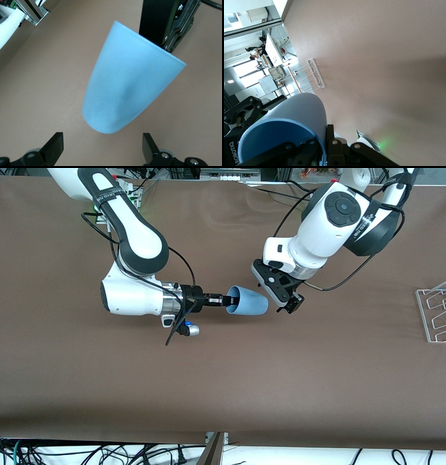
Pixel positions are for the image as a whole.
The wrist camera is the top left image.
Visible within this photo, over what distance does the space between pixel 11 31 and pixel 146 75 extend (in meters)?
0.53

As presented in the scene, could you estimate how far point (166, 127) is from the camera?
456mm

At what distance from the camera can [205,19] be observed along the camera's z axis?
485 millimetres

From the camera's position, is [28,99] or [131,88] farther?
[28,99]

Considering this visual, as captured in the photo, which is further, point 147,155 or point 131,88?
point 131,88

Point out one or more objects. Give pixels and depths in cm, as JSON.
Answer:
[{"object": "cup", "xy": [131, 86], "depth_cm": 20.3}]

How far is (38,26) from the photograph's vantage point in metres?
0.48

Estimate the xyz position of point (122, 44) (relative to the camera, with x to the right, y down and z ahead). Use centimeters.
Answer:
(1.4, -5.6, 18.5)

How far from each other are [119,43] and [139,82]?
0.06 meters

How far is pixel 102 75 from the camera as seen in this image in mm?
214

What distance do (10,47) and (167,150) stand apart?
0.63 m

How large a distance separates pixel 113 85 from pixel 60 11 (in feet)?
1.45

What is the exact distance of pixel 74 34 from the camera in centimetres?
48.6

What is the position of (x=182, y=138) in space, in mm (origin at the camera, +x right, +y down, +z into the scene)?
(237, 182, 452)

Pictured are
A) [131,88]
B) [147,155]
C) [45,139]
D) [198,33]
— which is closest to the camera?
[147,155]

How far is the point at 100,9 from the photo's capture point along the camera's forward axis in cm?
50.4

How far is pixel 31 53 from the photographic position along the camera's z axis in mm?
471

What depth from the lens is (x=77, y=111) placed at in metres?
0.45
